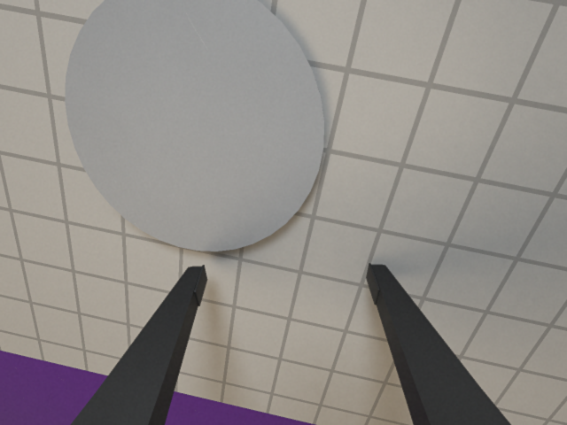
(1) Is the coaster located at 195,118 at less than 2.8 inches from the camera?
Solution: nope
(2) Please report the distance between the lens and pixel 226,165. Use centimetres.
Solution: It's 11.9 centimetres away.
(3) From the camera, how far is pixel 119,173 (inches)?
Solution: Estimated at 5.0 inches.
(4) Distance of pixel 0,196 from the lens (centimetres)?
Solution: It's 14.3 centimetres away.
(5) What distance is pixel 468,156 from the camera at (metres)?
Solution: Pixel 468,156 sits about 0.111 metres away.
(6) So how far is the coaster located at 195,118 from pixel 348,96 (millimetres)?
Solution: Around 58 millimetres, point to point.
